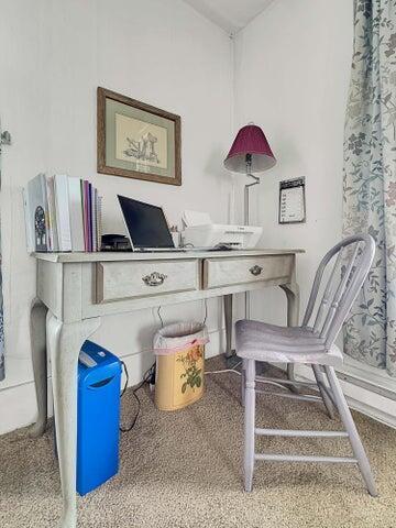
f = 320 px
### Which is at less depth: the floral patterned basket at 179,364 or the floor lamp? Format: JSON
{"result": "floral patterned basket"}

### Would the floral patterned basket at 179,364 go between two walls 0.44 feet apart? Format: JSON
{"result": false}

